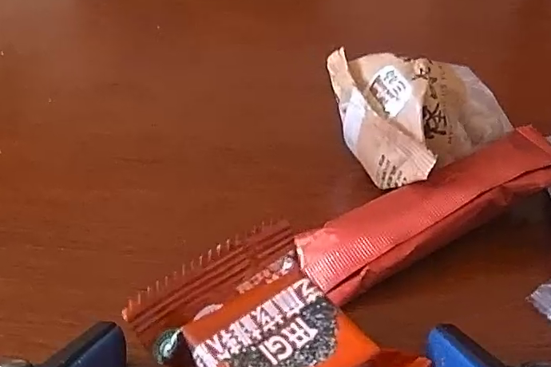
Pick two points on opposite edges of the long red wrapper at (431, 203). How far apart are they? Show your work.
Physical span ~ 2.2 cm
Opposite edges: (421, 181), (449, 241)
Apparent span = sqrt((449 - 421)**2 + (241 - 181)**2) = 66 px
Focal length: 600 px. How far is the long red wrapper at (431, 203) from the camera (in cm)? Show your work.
Depth = focal length * physical span / apparent span = 600 * 2.2 / 66 = 20.0 cm
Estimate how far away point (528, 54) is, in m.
0.316
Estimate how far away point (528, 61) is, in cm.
30.9
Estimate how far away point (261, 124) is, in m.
0.248
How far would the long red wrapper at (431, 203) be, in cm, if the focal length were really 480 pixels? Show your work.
Depth = focal length * physical span / apparent span = 480 * 2.2 / 66 = 16.0 cm
